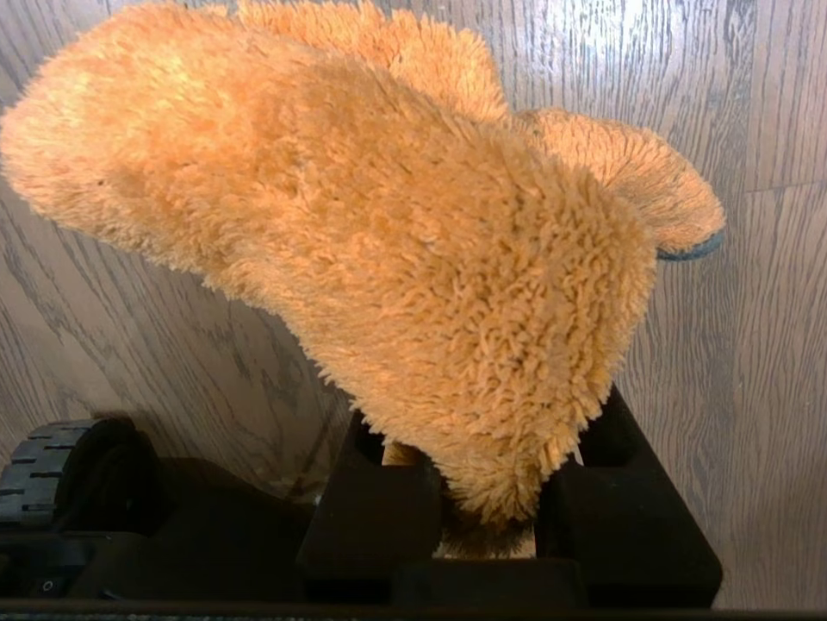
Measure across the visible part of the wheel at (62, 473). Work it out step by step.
True span ≈ 12.9 cm
Endpoints: (2, 473), (156, 473)
Span in pixels = 156 - 2 = 154 px
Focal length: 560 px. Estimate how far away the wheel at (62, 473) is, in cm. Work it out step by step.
Depth = focal length × true span / span in pixels = 560 × 12.9 / 154 = 46.9 cm
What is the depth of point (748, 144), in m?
0.421
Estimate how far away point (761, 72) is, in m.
0.400
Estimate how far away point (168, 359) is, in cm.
50.4
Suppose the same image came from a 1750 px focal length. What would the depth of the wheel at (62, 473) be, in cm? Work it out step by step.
Depth = focal length × true span / span in pixels = 1750 × 12.9 / 154 = 146.6 cm
